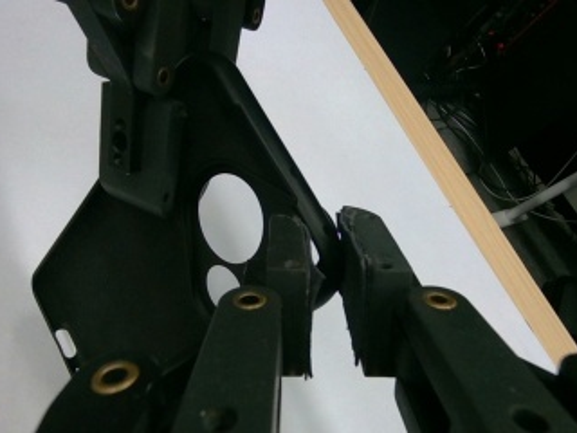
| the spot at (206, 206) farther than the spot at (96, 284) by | 4.9 in. |
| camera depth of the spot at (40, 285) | 7.3 in. |
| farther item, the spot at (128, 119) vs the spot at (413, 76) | The spot at (413, 76). |
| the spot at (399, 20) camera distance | 59.7 in. |
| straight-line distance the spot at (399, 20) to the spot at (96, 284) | 64.9 in. |
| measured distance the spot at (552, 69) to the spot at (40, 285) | 71.5 in. |
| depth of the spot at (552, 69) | 58.3 in. |
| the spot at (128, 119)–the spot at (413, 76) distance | 66.6 in. |
